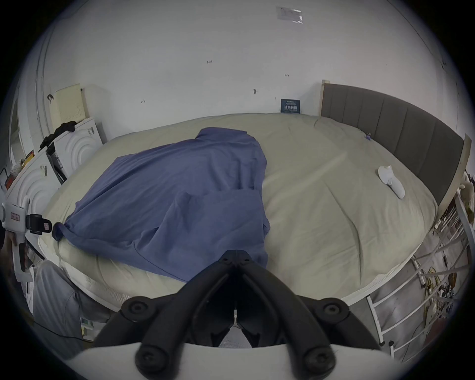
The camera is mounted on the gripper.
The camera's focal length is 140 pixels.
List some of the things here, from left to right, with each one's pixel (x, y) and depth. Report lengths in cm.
- blue blanket: [244, 233], 19.5 cm
- dark blue box: [287, 106], 101.5 cm

